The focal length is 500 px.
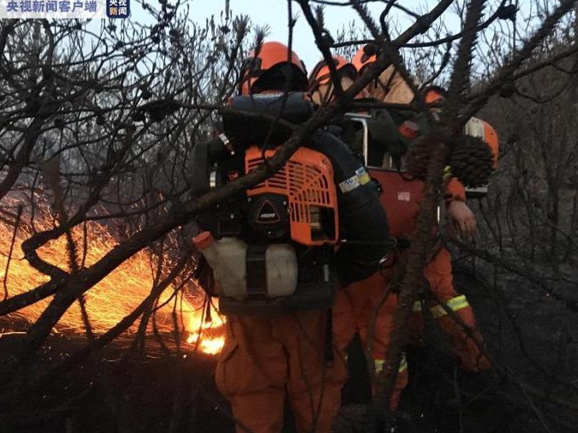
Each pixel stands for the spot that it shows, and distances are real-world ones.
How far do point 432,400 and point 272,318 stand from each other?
1618 millimetres

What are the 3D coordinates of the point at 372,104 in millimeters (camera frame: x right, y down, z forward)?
(214, -288, 1294)

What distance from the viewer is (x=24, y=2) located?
2.98 meters

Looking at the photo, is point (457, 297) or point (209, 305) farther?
point (457, 297)

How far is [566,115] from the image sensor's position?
5308 millimetres

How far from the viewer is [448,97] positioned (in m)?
0.83

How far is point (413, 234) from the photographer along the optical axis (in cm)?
90

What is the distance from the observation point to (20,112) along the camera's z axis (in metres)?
2.18

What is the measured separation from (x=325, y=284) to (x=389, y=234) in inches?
13.3

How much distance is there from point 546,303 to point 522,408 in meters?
2.31

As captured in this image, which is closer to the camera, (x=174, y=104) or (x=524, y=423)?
(x=174, y=104)

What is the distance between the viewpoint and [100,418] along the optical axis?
9.70 feet

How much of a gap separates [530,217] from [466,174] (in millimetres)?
3284

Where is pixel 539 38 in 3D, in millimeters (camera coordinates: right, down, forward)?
(416, -296, 833)

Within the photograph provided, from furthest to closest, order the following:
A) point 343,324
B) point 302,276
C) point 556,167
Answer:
point 556,167, point 343,324, point 302,276

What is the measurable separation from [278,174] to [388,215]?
1.21 meters

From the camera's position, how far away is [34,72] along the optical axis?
2.92 m

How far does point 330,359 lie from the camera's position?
2.29m

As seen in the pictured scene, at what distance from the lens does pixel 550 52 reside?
454cm

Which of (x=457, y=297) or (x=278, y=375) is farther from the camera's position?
(x=457, y=297)

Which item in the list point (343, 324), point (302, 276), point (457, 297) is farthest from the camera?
point (457, 297)

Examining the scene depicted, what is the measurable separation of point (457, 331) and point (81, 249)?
10.7 feet

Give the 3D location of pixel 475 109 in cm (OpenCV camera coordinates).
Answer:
(30, -17, 82)
